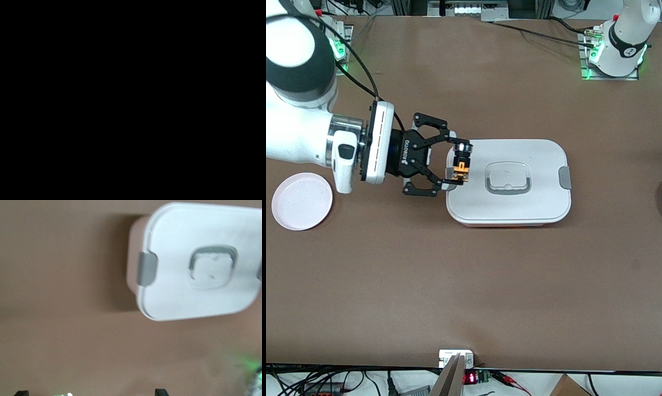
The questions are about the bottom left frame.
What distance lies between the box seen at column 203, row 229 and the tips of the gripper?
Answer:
That's about 383 mm.
